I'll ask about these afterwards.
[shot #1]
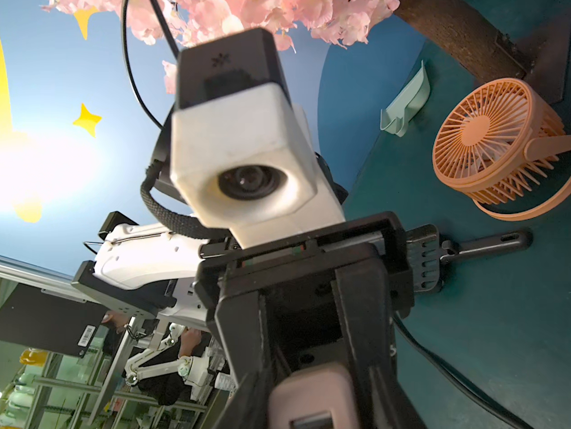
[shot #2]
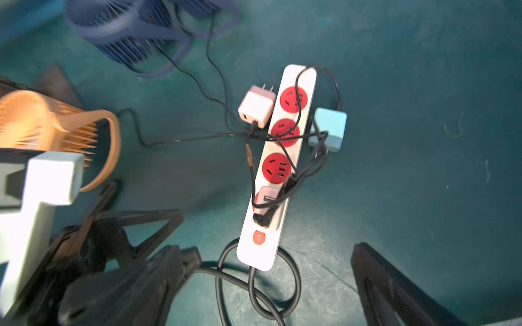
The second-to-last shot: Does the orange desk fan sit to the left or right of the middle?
right
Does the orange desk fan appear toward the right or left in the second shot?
left
